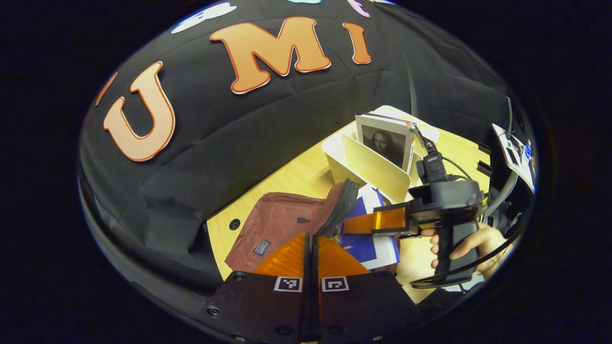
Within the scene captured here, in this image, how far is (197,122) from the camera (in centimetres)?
32.4

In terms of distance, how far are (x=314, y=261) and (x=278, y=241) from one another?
29.6 cm

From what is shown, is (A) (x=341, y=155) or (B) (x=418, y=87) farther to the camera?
(B) (x=418, y=87)

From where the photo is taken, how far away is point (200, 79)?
246 mm

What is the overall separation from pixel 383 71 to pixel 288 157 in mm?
816

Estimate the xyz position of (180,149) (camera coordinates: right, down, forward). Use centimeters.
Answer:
(-36.4, -8.3, 33.0)

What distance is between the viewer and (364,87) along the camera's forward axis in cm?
62.9

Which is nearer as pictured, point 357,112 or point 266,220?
point 266,220

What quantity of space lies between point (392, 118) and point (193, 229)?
803 millimetres

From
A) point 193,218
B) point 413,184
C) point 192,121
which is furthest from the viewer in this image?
point 193,218

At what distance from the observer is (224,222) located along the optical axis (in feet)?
1.72

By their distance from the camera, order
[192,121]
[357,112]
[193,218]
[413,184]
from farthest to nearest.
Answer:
[357,112] → [193,218] → [413,184] → [192,121]

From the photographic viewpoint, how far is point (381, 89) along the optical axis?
2.343 feet

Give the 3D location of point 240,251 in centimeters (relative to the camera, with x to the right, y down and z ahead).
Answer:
(-16.8, 22.8, 32.5)

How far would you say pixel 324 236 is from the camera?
0.14m

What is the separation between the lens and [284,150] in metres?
0.60

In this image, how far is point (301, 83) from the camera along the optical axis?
0.45 metres

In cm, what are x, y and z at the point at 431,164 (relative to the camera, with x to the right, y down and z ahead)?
(12.9, -1.2, 11.7)

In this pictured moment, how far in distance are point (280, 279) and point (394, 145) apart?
38.3 centimetres

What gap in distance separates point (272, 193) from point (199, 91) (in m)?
0.39

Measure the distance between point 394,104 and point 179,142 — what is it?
1.25 meters

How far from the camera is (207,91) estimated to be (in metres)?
0.29

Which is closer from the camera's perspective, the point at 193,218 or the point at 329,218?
the point at 329,218
